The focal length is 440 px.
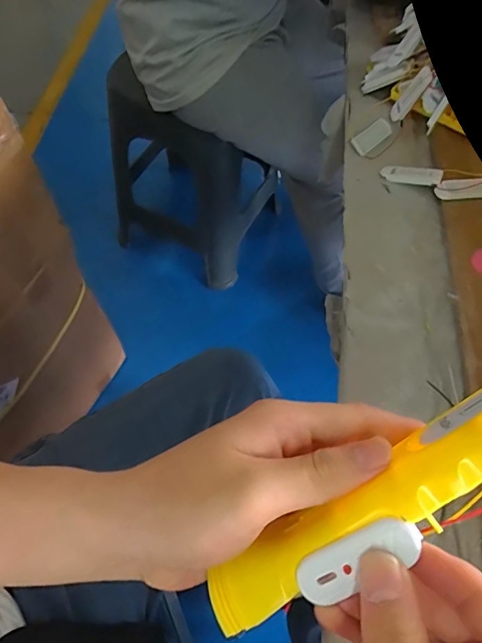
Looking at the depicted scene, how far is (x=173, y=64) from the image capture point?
79.5 cm

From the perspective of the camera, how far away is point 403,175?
448 mm

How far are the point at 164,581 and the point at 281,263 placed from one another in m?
1.42

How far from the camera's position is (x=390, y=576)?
0.15 m

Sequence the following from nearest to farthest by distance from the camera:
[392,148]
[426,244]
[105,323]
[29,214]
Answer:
[426,244]
[392,148]
[29,214]
[105,323]

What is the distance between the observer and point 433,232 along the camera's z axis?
1.359 feet

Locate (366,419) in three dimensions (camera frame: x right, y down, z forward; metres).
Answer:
(0.054, 0.042, 0.193)

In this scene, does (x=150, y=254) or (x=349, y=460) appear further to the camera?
(x=150, y=254)

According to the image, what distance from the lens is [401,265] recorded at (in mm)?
394

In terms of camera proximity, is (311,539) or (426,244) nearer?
(311,539)

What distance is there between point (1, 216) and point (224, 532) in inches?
20.61

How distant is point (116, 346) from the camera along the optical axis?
970mm

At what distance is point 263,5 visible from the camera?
792 mm

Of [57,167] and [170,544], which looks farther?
[57,167]

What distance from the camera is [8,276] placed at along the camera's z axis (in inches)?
23.06

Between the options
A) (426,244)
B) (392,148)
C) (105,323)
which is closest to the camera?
(426,244)

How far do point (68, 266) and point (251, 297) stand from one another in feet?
2.94

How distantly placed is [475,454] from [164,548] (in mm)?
119

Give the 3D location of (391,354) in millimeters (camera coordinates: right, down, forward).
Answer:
(121, 27, 357)

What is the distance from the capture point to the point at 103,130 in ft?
4.79

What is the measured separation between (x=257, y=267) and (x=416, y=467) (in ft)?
4.77

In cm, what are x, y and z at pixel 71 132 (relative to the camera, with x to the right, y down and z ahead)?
(-57.3, -63.7, 149.9)

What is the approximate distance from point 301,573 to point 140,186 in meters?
1.29
